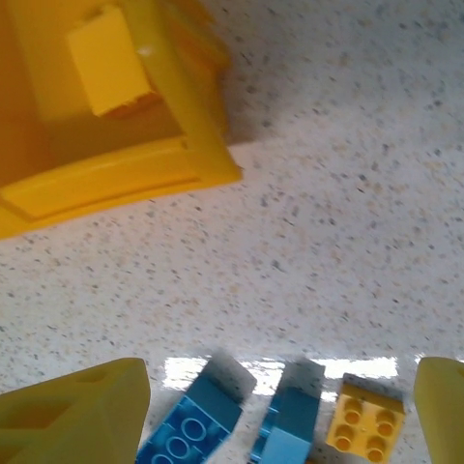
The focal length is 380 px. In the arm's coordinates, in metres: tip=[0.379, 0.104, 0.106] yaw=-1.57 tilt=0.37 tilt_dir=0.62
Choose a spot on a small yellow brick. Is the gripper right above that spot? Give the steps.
Small yellow brick: at (362, 418)
Spot straight below the gripper: (322, 276)
Error right in the picture ≈ 0.021 m
Error up in the picture ≈ -0.068 m
Picture right, in the arm's axes = (cos(yaw), sin(yaw)) = (cos(-1.57), sin(-1.57)) = (0.001, -1.000)
Picture up, in the arm's axes = (-sin(yaw), cos(yaw)) = (1.000, 0.001)
Move = error right * picture right + error up * picture up = 0.021 * (0.001, -1.000) + (-0.068) * (1.000, 0.001) = (-0.068, -0.021) m
New position = tip + move = (0.379, 0.104) + (-0.068, -0.021) = (0.311, 0.083) m
Distance to move = sqrt((-0.068)^2 + (-0.021)^2) = 0.071 m
Lined up (within 0.02 m)? 0.071 >= 0.02, so no
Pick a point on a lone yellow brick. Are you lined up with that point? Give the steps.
Lone yellow brick: at (106, 55)
Spot straight below the gripper: (322, 276)
Error right in the picture ≈ -0.095 m
Error up in the picture ≈ 0.104 m
Picture right, in the arm's axes = (cos(yaw), sin(yaw)) = (cos(-1.57), sin(-1.57)) = (0.001, -1.000)
Picture up, in the arm's axes = (-sin(yaw), cos(yaw)) = (1.000, 0.001)
Move = error right * picture right + error up * picture up = -0.095 * (0.001, -1.000) + 0.104 * (1.000, 0.001) = (0.104, 0.095) m
New position = tip + move = (0.379, 0.104) + (0.104, 0.095) = (0.483, 0.199) m
Distance to move = sqrt(0.104^2 + 0.095^2) = 0.141 m
Lined up (within 0.02 m)? 0.141 >= 0.02, so no
